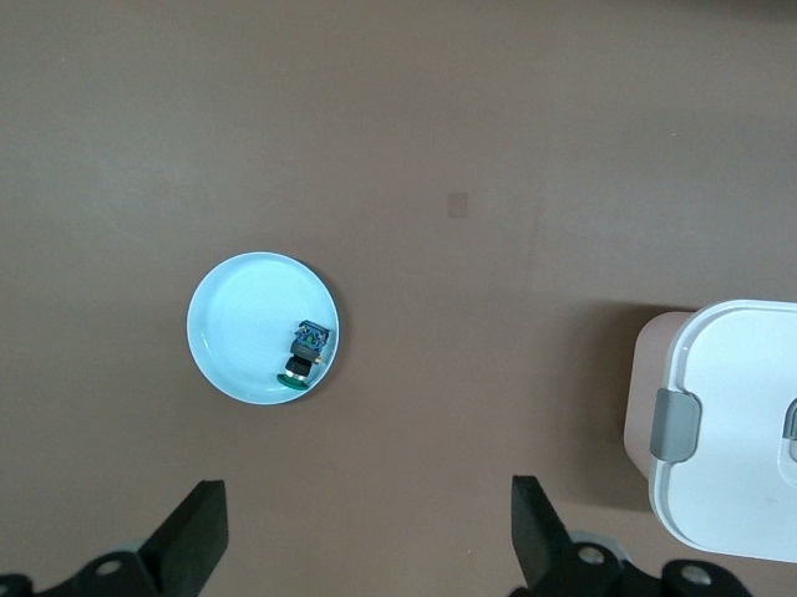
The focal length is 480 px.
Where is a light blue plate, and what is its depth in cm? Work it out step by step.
Pixel: (237, 325)
Opposite edges: (187, 328), (339, 328)
Size in pixels = 339 - 187 = 152 px
Real size: about 18.6 cm
Distance from the camera = focal length * real size / size in pixels = 480 * 18.6 / 152 = 58.7 cm
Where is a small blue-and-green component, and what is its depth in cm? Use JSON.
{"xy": [306, 351], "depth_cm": 56.6}
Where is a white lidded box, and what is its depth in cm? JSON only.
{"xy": [734, 435], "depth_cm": 43.6}
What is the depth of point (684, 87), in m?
0.55
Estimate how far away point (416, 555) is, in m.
0.61
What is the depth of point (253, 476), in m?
0.61
